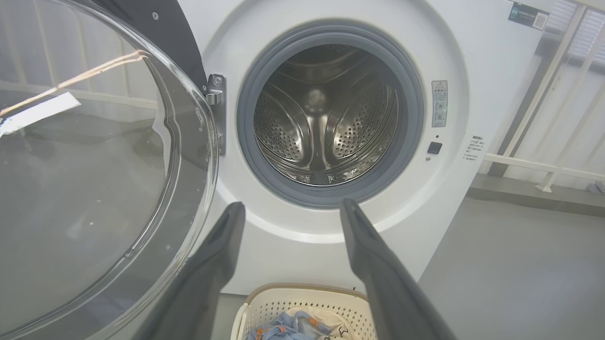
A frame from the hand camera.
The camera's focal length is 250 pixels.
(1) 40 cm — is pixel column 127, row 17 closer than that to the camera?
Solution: yes
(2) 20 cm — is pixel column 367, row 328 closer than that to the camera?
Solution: no
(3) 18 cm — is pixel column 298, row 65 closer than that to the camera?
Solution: no
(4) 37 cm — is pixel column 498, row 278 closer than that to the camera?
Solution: no
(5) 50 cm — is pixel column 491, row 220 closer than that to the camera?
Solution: no
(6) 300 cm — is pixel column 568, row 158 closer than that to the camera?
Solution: yes
